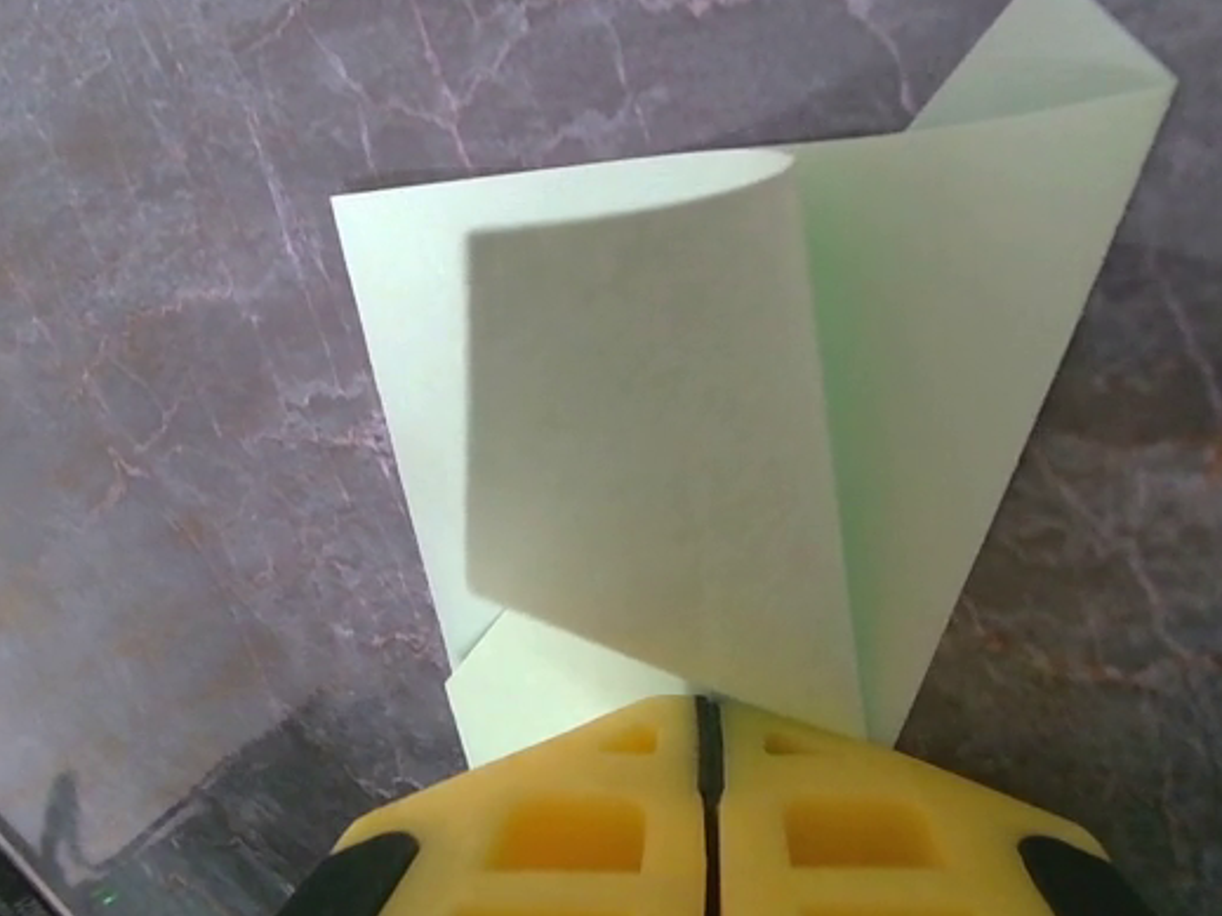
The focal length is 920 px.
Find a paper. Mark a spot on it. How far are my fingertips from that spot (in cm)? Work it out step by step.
Where the fingertips would meet: at (724, 731), depth ≈ 9.3 cm
Paper: at (714, 399), depth ≈ 7.8 cm
Ahead = object depth - fingertip depth = 7.8 - 9.3 = -1.5 cm
Right of the fingertips ≈ -0.1 cm
Down from the fingertips ≈ -3.4 cm
Straight-line distance = √(ahead² + right² + down²) = √((-1.5)² + (-0.1)² + (-3.4)²) = 3.7 cm
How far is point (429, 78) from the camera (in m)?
0.087
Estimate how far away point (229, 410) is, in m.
0.134
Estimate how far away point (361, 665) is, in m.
0.136
